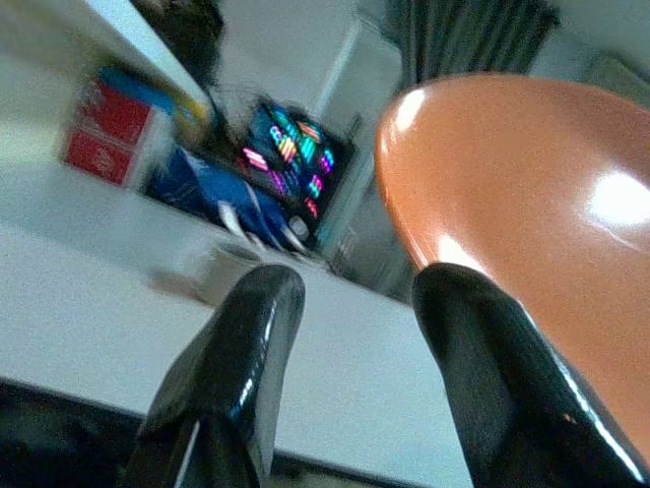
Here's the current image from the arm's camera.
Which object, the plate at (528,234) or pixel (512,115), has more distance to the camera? Pixel (512,115) is further away.
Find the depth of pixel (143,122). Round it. Roughly 94 cm from the viewpoint.
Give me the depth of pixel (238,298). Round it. The depth is 8 cm.
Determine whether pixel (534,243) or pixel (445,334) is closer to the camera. Pixel (445,334), it seems.
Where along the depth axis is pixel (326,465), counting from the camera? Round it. Maybe 34 cm.
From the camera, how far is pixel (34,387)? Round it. That's 28 cm.
